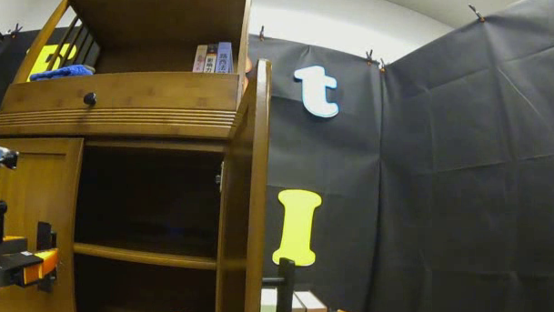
3D dist the spot at pixel [317, 190] to the spot at pixel [142, 105]: 78 cm
3D dist the spot at pixel [275, 97] to the spot at pixel [436, 50]: 73 cm
3D dist the spot at pixel [314, 55] to the spot at pixel [500, 201]: 104 cm
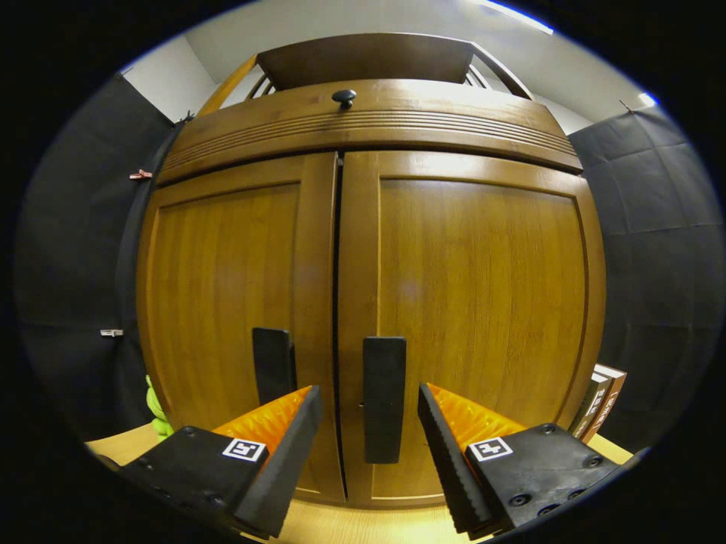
3D dist the spot at pixel [473, 377] to the spot at pixel [390, 98]: 34 cm
3D dist the spot at pixel [277, 156] to the spot at pixel [305, 232]: 10 cm
3D dist the spot at pixel [473, 366] to the spot at pixel [246, 202]: 27 cm
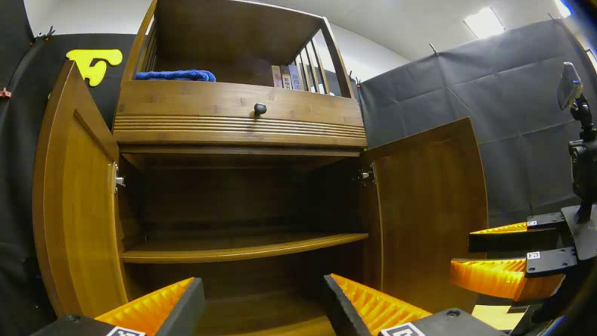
3D dist the spot at pixel [296, 154] to the spot at pixel [210, 16]: 64 cm
3D dist the spot at pixel [164, 38] to the spot at pixel [138, 312]: 96 cm
3D dist the spot at pixel [231, 178] to the spot at pixel [387, 23]: 260 cm
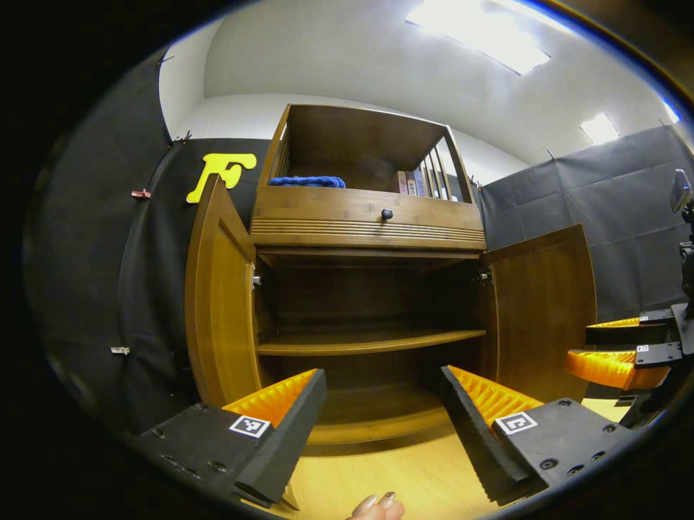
3D dist the spot at pixel [349, 322] to the spot at pixel [252, 116]: 151 cm
3D dist the spot at pixel [489, 316] to the spot at pixel [368, 231]: 37 cm
3D dist the spot at pixel [239, 171] to the spot at pixel [366, 253]: 86 cm
